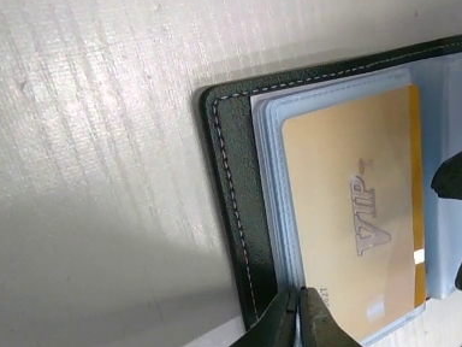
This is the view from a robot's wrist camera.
**Question:** The card holder at (224,103), left or right of the fingertips, and how much? Give it in inches. Answer in a sentence.
**Answer:** The TCP must translate sideways to align with the card holder at (224,103), by 0.7 inches left.

**Question:** If you want to line up with the tan credit card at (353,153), is it a left or a right move? Answer in a sentence.
**Answer:** With respect to the fingers, the tan credit card is located on the right.

**Question:** How far does the hand need to go straight ahead to be even with the card holder at (224,103)? Give it in inches. Answer in a sentence.
**Answer:** The forward offset of the card holder at (224,103) from the gripper's fingertips along the gripper's pointing direction is 0.8 inches.

